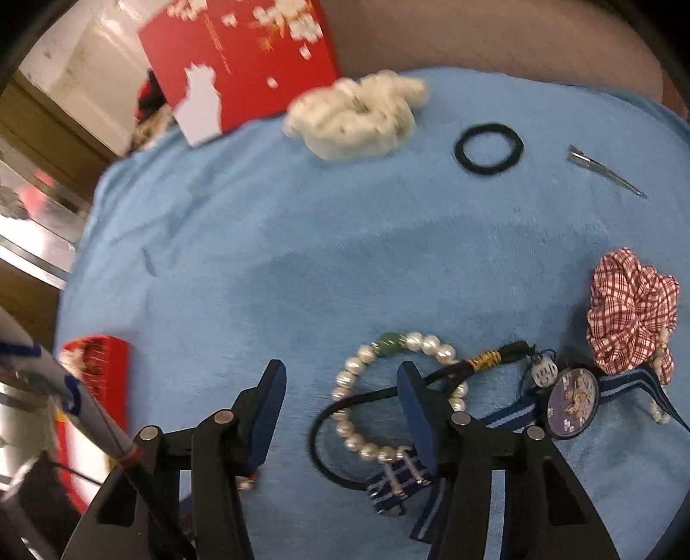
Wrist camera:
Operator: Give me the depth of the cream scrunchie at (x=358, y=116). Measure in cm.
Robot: 17.0 centimetres
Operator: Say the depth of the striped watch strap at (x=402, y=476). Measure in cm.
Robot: 8.7 centimetres
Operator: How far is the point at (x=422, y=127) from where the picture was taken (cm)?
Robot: 17.4 centimetres
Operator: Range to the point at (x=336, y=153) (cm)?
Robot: 18.4 centimetres
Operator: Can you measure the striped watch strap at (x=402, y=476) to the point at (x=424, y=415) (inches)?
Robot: 1.4 inches
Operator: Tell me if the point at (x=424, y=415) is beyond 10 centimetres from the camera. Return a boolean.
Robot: false
